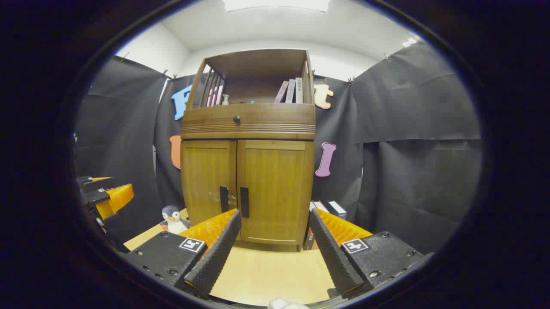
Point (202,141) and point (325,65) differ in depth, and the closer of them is point (202,141).
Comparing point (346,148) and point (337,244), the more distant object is point (346,148).
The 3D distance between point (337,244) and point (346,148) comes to 115.1 cm.
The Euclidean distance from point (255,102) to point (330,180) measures 91.5 cm.
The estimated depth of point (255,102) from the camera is 87.9 cm.
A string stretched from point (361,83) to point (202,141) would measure 132.8 cm.
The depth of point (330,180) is 107.7 cm.
